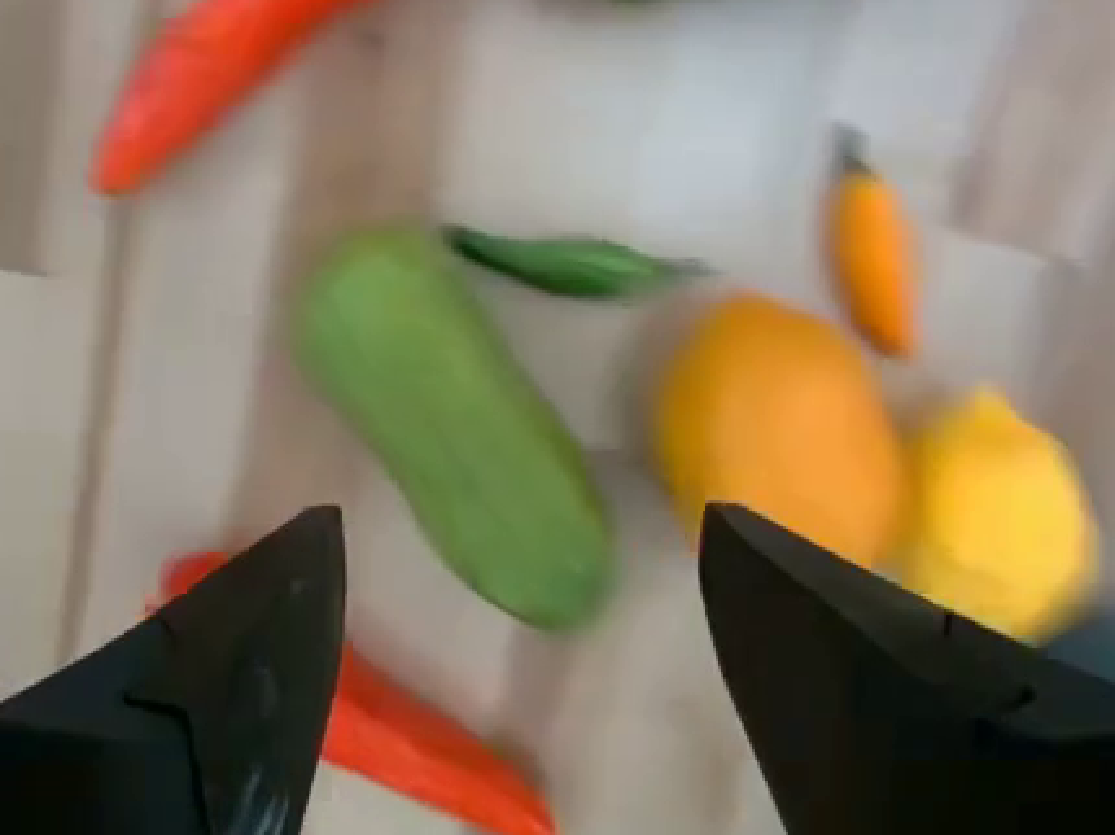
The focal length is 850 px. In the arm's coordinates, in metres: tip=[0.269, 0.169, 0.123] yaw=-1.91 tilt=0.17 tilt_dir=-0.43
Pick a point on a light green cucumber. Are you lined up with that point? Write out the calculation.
Light green cucumber: pixel (449, 423)
Where the gripper would land: (485, 407)
Gap right in the picture ≈ -0.008 m
Gap up in the picture ≈ -0.003 m
Picture right, in the arm's axes = (cos(yaw), sin(yaw)) = (cos(-1.91), sin(-1.91)) = (-0.333, -0.943)
Picture up, in the arm's axes = (-sin(yaw), cos(yaw)) = (0.943, -0.333)
Move = gap right × picture right + gap up × picture up = -0.008 × (-0.333, -0.943) + (-0.003) × (0.943, -0.333) = (0.000, 0.009) m
Target = tip + move = (0.269, 0.169) + (0.000, 0.009) = (0.269, 0.178) m
Length of the move = √(0.000² + 0.009²) = 0.009 m
Lined up (within 0.02 m)? 0.009 < 0.02, so yes
